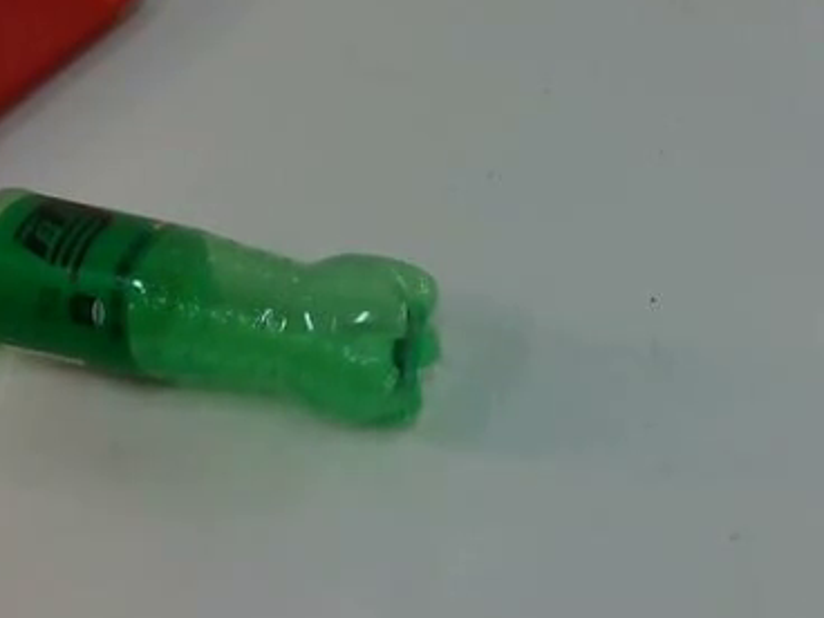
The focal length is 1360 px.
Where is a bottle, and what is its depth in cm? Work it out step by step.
Pixel: (117, 292)
Edges: (112, 370), (140, 218)
Apparent size = sqrt((140 - 112)^2 + (370 - 218)^2) = 155 px
True size: about 5.5 cm
Distance = focal length * true size / apparent size = 1360 * 5.5 / 155 = 48.3 cm
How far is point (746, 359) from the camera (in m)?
0.51
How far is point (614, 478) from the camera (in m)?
0.47
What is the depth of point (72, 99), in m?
0.62
